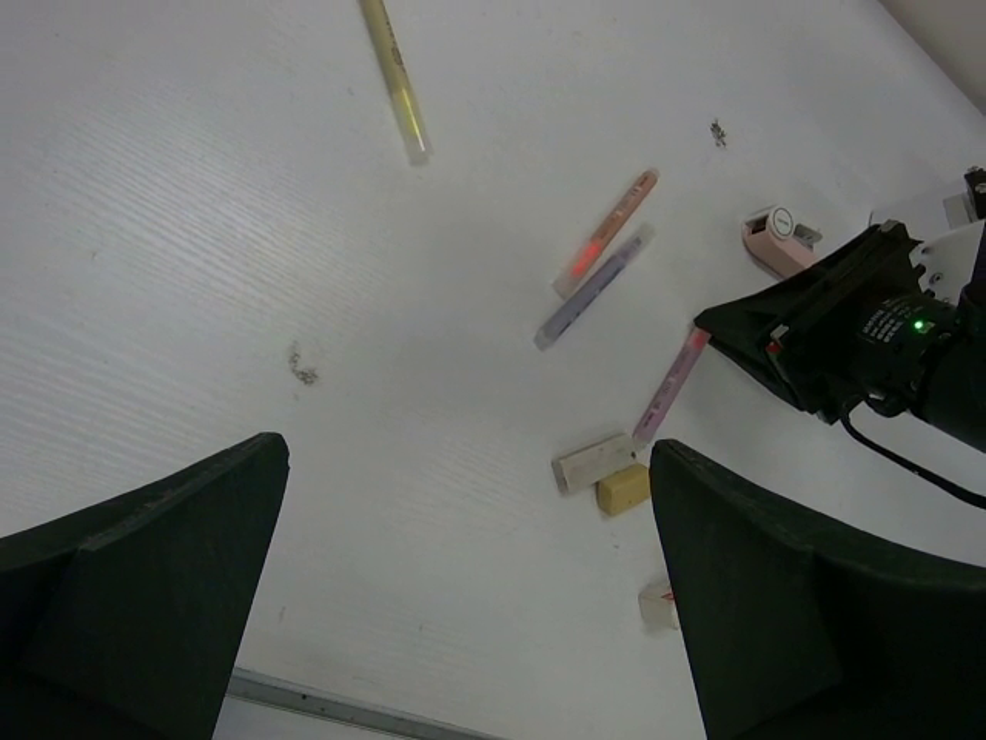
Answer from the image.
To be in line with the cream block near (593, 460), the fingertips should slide 6.9 centimetres right.
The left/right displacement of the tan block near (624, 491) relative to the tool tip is 8.8 centimetres right.
